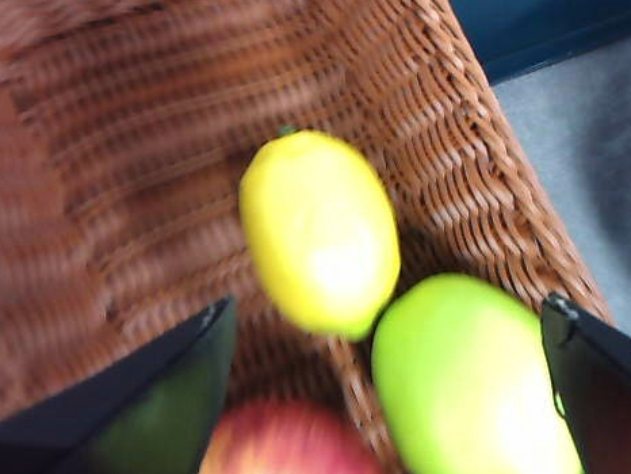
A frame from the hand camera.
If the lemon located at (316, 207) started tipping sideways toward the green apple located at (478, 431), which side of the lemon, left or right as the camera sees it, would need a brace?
right
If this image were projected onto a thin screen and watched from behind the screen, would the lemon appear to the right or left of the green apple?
right
